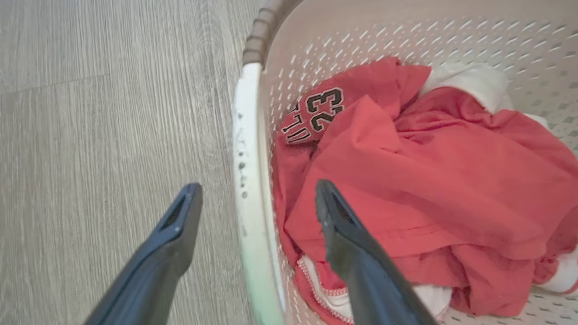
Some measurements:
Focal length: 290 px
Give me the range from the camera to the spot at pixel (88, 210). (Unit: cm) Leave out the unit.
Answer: 25.7
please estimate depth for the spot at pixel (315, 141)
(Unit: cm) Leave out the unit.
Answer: 23.6
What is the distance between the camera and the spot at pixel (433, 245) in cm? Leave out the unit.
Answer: 21.0
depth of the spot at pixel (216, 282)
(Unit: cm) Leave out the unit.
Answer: 26.5
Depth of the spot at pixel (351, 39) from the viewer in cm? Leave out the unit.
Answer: 21.0
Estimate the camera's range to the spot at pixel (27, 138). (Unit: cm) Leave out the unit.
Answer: 26.6
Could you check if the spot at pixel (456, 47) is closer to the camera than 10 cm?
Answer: No.
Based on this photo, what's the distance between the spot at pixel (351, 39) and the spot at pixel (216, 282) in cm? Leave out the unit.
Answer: 24.0
